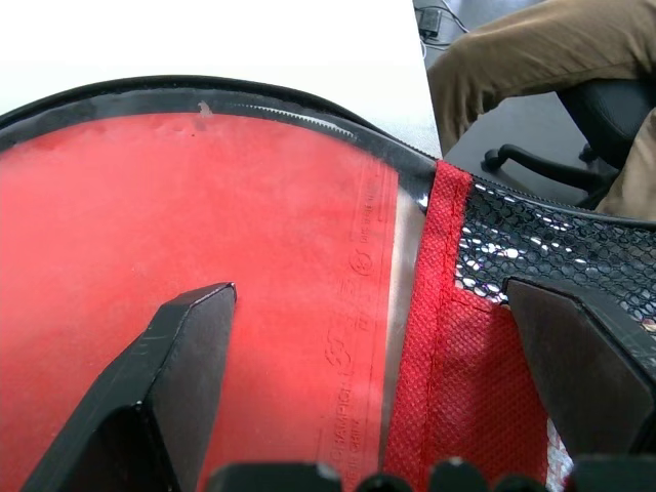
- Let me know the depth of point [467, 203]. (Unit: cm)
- It's 11.9 centimetres away.
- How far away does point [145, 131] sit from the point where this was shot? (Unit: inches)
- Approximately 5.4 inches.
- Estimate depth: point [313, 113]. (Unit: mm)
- Maybe 140 millimetres.
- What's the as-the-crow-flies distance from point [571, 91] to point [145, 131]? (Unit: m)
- Roughly 0.752 metres in a straight line.
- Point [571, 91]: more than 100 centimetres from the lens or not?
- no
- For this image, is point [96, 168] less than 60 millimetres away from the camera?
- no
